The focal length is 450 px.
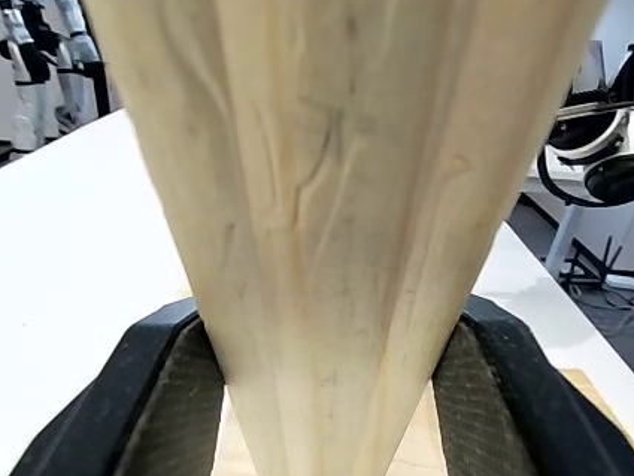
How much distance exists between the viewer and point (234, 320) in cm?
7.1

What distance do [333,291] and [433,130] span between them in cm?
2.7

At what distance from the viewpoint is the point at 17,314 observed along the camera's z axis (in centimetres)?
36.0

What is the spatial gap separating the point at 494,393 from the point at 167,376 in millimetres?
46

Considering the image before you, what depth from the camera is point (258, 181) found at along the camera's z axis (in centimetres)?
5.4

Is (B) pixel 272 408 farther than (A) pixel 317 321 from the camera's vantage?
Yes

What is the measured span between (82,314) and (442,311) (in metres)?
0.365

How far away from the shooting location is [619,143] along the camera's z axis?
37.2cm

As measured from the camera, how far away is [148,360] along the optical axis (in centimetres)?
6.7

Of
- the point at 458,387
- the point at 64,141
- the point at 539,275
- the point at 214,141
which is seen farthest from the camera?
the point at 64,141

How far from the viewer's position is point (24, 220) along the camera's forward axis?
1.652 ft

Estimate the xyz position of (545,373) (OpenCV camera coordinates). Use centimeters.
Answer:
(3.2, 1.9, 6.2)

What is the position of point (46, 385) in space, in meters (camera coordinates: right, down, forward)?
(-0.177, 0.097, 0.299)

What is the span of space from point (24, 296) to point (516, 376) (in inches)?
16.48

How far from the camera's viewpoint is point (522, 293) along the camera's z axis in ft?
1.472

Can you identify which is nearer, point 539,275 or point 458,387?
point 458,387

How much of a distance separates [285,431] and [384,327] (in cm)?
4.2

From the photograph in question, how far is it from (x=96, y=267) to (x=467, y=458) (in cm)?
42.5

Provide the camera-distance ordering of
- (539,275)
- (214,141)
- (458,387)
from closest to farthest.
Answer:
(214,141) < (458,387) < (539,275)

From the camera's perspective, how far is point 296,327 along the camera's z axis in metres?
0.070

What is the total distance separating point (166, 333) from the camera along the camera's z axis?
0.073 metres

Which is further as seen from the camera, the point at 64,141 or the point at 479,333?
the point at 64,141

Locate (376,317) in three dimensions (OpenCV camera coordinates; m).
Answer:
(0.009, 0.012, 0.068)
